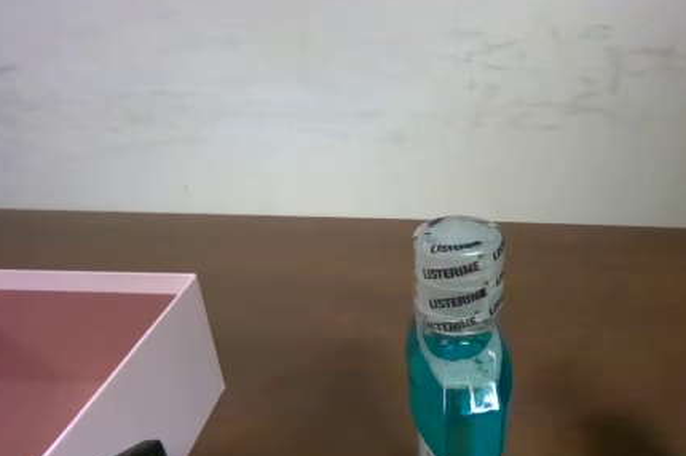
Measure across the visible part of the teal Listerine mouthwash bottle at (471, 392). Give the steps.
True size ≈ 3.5 cm
Edges: (410, 392), (509, 392)
Apparent size = 509 - 410 = 99 px
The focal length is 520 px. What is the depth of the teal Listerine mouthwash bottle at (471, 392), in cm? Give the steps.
Depth = focal length * true size / apparent size = 520 * 3.5 / 99 = 18.4 cm
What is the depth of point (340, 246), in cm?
56.3
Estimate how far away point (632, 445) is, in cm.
31.8
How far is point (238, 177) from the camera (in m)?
0.62
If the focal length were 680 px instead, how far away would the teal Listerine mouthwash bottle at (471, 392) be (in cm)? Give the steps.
Depth = focal length * true size / apparent size = 680 * 3.5 / 99 = 24.0 cm
